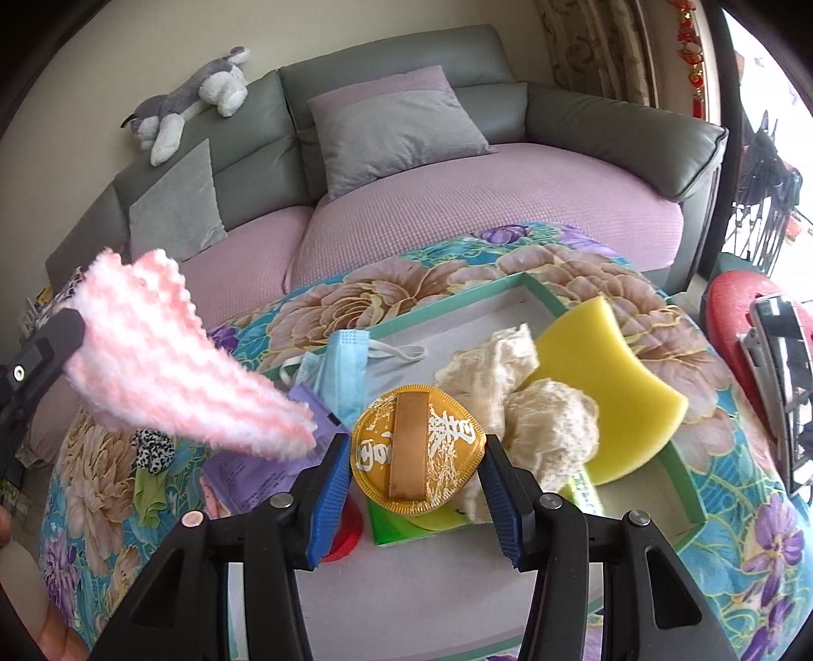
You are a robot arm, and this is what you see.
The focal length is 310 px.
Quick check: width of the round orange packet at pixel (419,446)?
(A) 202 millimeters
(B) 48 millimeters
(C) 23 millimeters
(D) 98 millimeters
(B) 48 millimeters
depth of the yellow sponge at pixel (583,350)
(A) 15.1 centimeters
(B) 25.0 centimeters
(A) 15.1 centimeters
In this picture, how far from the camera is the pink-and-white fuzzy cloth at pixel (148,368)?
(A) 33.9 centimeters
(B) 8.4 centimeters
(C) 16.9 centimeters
(B) 8.4 centimeters
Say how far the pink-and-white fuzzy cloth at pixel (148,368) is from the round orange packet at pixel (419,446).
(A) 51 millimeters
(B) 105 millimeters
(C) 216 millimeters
(B) 105 millimeters
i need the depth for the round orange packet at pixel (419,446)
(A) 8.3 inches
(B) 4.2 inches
(B) 4.2 inches
